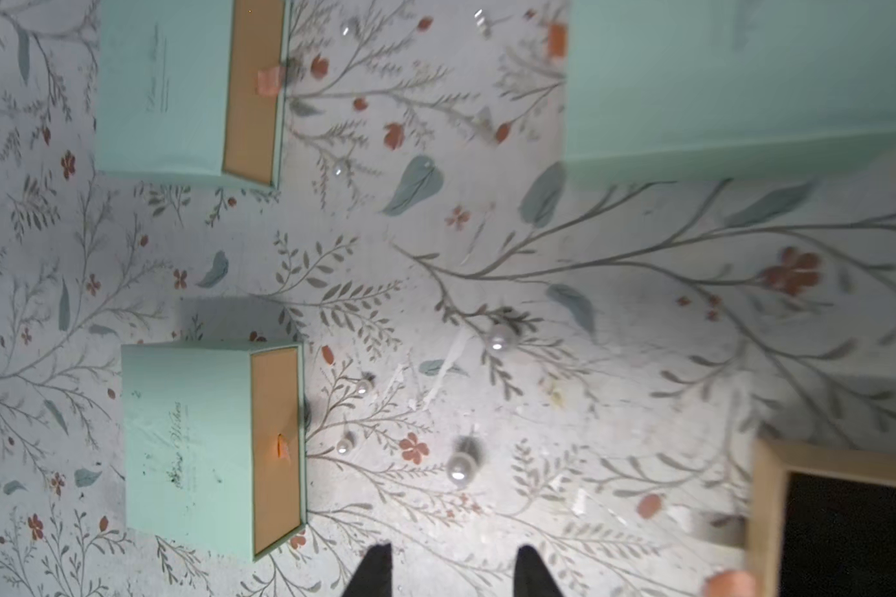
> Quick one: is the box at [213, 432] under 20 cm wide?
Yes.
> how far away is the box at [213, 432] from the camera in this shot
0.205 m.
